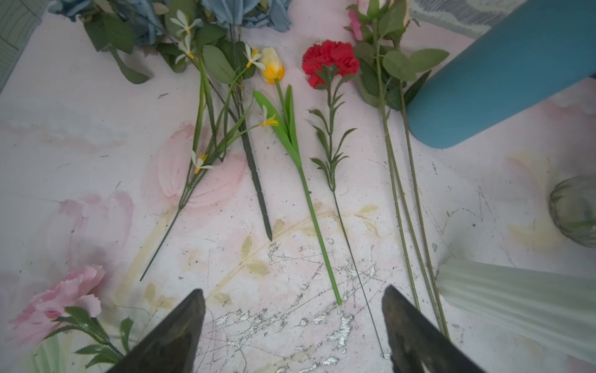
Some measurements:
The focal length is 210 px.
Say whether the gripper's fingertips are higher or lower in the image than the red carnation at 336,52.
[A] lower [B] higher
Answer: [A]
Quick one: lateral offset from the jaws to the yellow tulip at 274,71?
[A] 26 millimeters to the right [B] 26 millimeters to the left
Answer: [B]
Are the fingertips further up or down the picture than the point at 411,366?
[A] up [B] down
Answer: [A]
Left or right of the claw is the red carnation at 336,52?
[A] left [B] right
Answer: [B]
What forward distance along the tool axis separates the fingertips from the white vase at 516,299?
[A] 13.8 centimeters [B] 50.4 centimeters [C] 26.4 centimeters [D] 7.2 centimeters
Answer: [D]
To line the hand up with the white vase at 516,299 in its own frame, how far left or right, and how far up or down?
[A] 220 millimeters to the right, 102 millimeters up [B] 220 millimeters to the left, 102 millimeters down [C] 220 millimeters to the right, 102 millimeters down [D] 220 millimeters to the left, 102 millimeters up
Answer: [C]
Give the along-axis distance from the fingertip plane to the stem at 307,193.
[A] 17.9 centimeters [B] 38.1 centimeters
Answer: [A]
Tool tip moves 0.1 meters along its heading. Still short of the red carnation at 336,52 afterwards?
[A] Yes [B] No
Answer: [A]
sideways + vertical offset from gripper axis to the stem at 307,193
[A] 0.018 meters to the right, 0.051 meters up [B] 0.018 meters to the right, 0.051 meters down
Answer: [B]
